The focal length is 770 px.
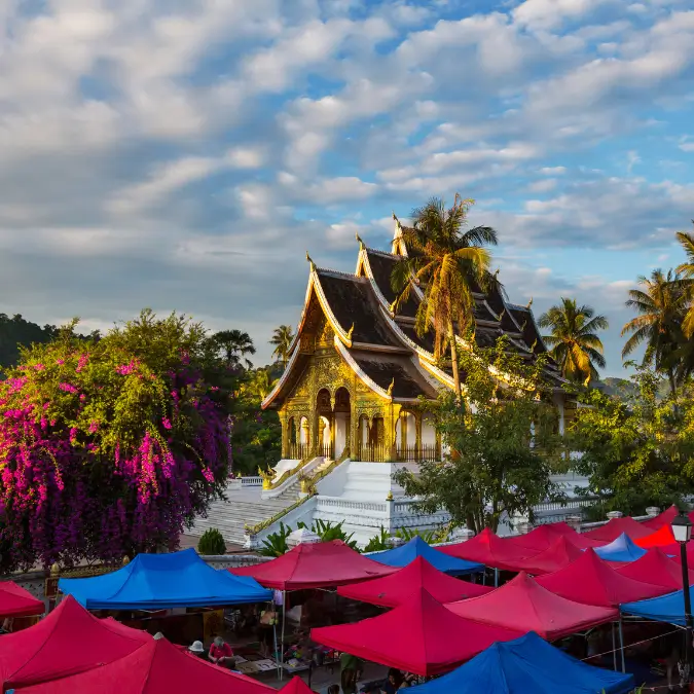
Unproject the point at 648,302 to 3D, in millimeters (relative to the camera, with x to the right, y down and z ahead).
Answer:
(14989, -2200, 38531)

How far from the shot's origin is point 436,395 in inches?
1082

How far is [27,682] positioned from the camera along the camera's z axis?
7.35 m

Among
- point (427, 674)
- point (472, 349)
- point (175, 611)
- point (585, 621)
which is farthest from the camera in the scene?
point (472, 349)

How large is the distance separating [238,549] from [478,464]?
8.32m

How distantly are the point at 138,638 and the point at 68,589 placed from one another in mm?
3082

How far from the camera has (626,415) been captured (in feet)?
71.9

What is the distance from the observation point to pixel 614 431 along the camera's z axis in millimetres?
21016

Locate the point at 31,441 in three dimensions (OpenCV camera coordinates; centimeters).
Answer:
(-527, 158, 1292)

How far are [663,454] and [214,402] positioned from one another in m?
13.4

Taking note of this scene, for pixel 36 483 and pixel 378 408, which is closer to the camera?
pixel 36 483

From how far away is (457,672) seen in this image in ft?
24.4

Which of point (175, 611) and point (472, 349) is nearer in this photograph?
point (175, 611)

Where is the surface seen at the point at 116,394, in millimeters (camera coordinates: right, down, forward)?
(-4038, 829, 13578)

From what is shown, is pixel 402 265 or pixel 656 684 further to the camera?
pixel 402 265

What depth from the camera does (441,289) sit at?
2509 centimetres

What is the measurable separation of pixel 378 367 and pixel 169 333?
14.3 m

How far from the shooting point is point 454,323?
98.4 ft

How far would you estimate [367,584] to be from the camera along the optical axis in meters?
11.4

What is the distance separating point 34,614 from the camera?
1010 centimetres

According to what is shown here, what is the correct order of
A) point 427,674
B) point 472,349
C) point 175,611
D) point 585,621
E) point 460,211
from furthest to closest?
point 460,211
point 472,349
point 175,611
point 585,621
point 427,674

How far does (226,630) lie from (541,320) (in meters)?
34.5

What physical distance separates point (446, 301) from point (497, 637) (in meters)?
17.0
